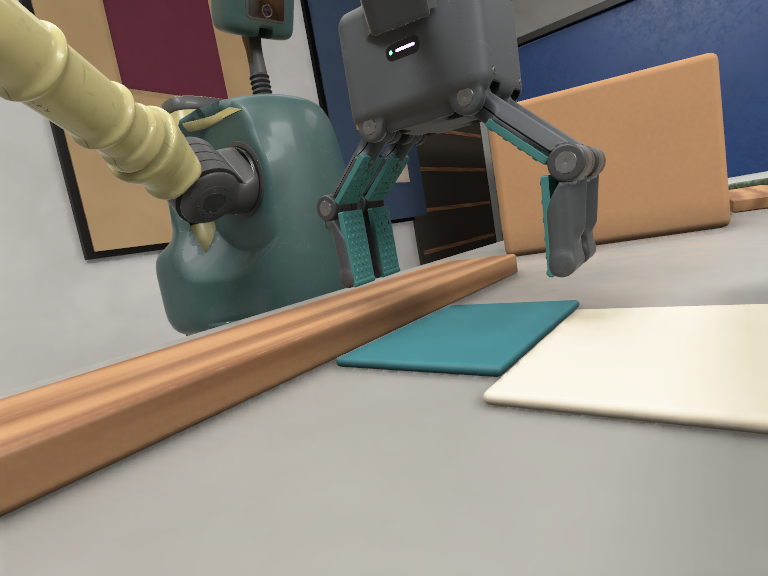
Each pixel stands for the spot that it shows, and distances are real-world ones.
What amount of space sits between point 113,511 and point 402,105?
20.3 centimetres

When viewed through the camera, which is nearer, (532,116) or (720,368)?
(720,368)

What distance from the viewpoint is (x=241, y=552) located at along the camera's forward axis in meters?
0.098

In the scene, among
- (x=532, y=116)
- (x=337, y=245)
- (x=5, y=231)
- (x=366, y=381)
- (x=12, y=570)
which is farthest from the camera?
(x=5, y=231)

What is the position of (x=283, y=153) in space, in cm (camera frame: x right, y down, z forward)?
(-20.0, -26.8, 89.4)

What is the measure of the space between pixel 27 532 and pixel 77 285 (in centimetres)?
254.2

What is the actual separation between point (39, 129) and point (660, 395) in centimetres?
276.7

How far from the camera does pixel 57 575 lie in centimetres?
10.2

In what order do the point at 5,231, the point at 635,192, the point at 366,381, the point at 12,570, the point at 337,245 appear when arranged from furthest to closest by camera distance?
the point at 5,231, the point at 635,192, the point at 337,245, the point at 366,381, the point at 12,570

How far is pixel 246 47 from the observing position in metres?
0.999

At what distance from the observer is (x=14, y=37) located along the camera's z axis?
472 mm

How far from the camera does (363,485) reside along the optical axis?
11.6cm

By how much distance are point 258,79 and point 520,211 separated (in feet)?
2.316

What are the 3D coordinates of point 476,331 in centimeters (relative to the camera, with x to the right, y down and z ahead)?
(4.8, 2.3, 23.3)

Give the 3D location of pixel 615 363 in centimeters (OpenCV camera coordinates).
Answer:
(8.1, 2.6, 15.6)

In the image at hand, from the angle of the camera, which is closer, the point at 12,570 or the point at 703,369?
the point at 12,570

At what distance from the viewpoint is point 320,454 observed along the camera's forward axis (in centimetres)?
13.8

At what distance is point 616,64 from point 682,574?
3382 mm

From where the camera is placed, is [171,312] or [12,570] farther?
[171,312]

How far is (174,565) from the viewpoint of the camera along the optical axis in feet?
0.322

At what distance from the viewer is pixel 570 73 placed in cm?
295.8

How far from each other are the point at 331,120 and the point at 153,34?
4.666 ft

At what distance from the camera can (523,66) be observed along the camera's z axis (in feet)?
10.249
